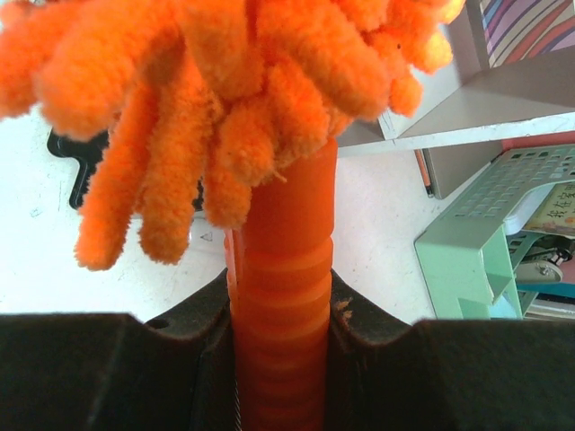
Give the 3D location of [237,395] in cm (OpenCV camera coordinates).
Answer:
(-1.3, 4.6, 9.2)

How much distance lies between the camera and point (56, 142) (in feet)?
0.786

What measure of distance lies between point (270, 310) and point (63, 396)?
0.050 meters

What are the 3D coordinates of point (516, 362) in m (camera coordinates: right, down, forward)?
(0.021, 0.013, 0.032)

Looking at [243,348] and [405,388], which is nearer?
[405,388]

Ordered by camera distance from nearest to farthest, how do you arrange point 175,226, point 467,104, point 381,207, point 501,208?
point 175,226 → point 467,104 → point 381,207 → point 501,208

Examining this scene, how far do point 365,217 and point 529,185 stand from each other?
26.5cm

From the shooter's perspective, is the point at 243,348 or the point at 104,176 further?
the point at 243,348

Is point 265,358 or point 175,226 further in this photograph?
point 265,358

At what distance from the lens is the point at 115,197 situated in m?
0.060

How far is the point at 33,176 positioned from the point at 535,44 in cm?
66.7

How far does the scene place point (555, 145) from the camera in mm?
581

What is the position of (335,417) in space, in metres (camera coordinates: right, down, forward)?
(0.011, 0.045, 0.080)

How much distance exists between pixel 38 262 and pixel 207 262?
12.6 cm

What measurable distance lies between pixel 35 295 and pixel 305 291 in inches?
9.76

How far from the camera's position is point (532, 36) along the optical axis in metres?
0.533

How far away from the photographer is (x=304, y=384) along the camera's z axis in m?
0.086

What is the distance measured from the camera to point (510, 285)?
46.6 centimetres

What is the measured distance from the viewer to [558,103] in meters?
0.198

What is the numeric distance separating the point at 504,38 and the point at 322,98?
663 mm

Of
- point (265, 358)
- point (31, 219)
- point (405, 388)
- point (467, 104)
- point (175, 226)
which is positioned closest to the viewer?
point (405, 388)

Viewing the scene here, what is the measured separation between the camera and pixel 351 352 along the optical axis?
0.060m

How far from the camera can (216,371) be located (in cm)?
6.6
